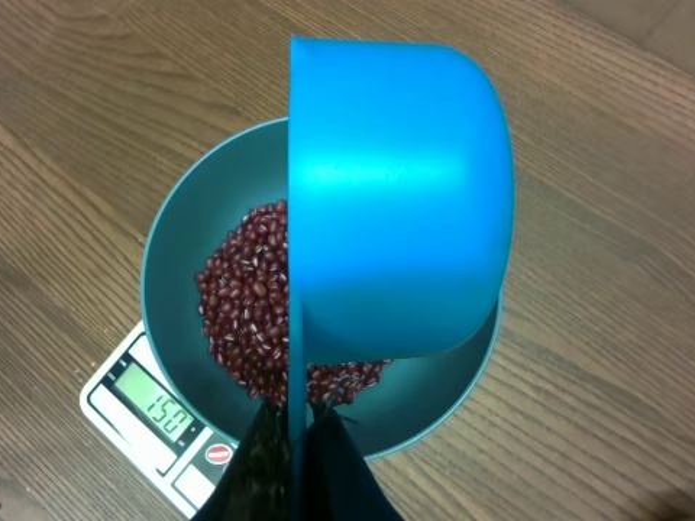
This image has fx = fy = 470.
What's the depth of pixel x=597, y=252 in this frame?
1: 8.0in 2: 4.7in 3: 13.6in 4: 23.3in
3: 13.6in
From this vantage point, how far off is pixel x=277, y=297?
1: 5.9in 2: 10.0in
2: 10.0in
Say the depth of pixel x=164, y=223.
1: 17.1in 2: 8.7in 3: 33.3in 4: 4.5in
2: 8.7in
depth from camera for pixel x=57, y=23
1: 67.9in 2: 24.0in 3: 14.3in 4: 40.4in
3: 14.3in
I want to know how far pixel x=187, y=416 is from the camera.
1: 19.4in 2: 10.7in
2: 10.7in
